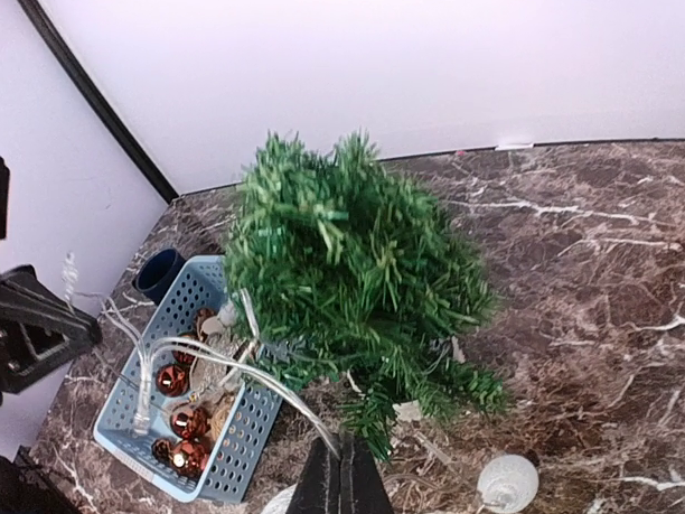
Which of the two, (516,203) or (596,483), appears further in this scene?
(516,203)

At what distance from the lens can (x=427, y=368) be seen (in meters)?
0.220

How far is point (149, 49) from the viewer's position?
62.1 cm

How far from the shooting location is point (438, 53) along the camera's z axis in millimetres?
513

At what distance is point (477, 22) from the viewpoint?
0.456 metres

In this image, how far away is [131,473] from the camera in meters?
0.417

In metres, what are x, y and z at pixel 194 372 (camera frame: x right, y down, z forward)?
(-0.197, 0.153, 0.469)

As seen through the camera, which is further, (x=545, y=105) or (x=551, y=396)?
(x=545, y=105)

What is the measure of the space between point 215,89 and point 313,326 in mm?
628

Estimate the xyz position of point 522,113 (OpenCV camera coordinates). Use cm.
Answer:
(29.0, -23.0, 54.3)

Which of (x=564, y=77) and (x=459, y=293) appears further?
(x=564, y=77)

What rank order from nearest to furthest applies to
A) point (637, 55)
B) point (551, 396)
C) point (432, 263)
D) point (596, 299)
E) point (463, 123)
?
point (432, 263) < point (551, 396) < point (596, 299) < point (637, 55) < point (463, 123)

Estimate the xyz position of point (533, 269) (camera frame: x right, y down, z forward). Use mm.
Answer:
(223, 14, 411)

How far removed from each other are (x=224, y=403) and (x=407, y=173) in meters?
0.443

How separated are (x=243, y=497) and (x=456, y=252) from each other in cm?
34.6

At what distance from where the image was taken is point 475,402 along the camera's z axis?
229mm

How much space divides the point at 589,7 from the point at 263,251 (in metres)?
0.545

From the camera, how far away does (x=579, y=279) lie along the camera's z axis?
1.236 feet

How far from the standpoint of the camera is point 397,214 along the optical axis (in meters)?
0.182

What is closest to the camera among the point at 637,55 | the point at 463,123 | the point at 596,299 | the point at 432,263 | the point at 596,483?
the point at 432,263

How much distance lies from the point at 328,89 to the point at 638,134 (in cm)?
54.0

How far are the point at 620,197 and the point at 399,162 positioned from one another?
363 millimetres

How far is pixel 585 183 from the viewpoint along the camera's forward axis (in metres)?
0.457
